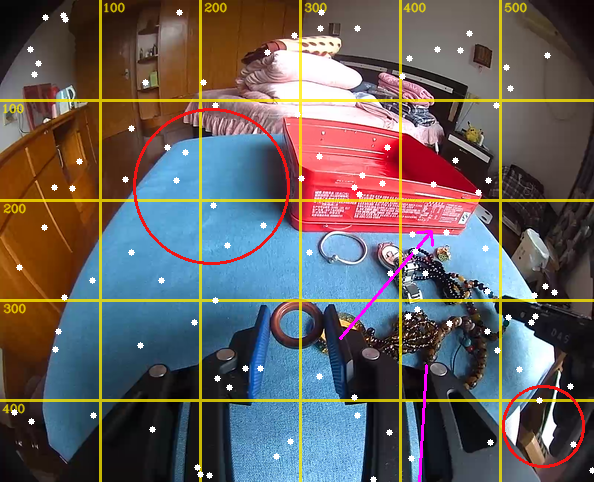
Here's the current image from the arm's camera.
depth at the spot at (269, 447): 97 millimeters
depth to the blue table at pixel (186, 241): 208 millimeters
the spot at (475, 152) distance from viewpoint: 1422 millimeters
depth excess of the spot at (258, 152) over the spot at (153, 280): 204 millimeters
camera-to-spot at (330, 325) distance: 103 millimeters
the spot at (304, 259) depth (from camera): 205 millimeters
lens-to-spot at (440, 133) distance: 1682 millimeters
